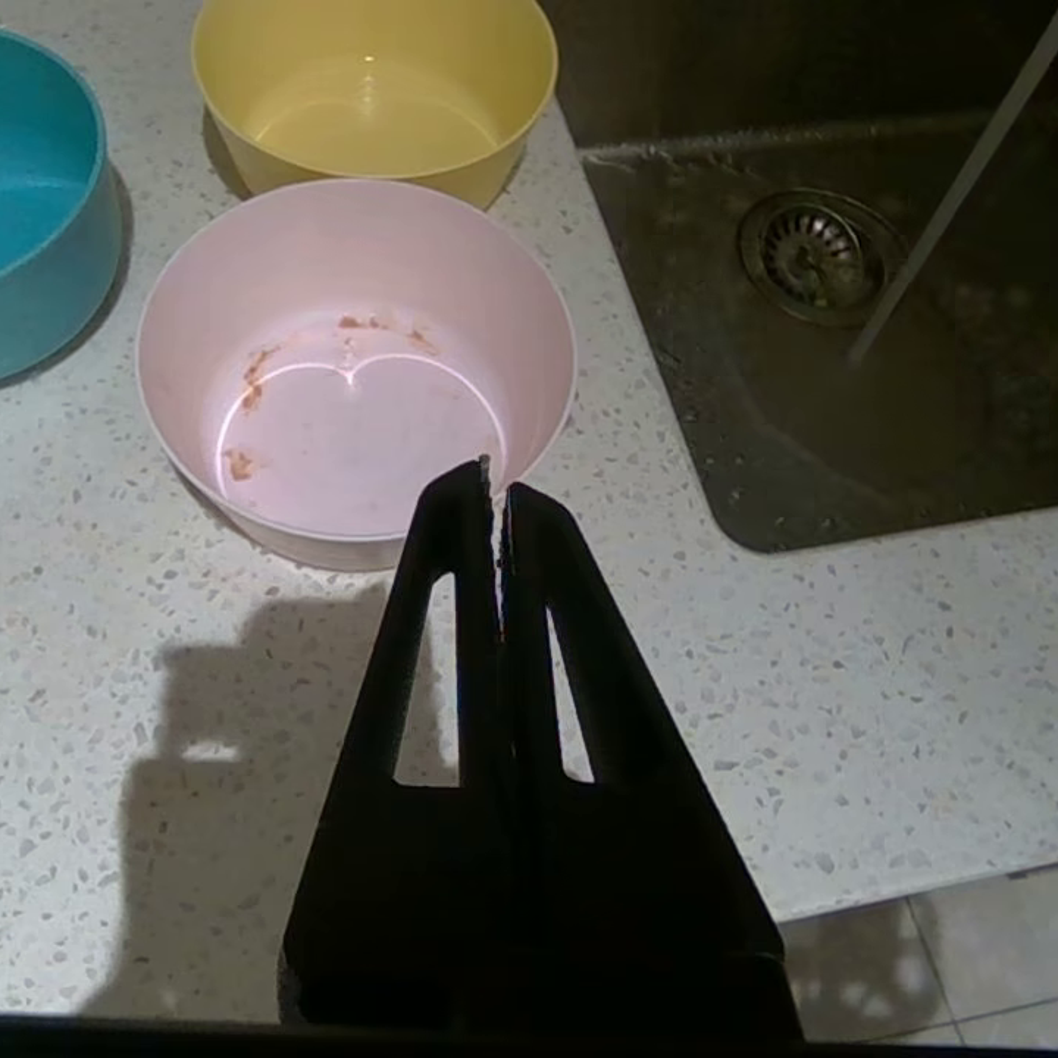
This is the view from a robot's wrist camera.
Q1. The pink bowl located at 354,343 or the yellow bowl located at 394,90, farther from camera?
A1. the yellow bowl

Q2. How wide should I open the fingers to get around the drain strainer? (in centimetres) Round it. Say it as you would aloud.
A2. eleven centimetres

Q3. How much distance separates the camera from the drain strainer? (in centimetres) Round it. Say it as you would aloud.
A3. sixty-six centimetres

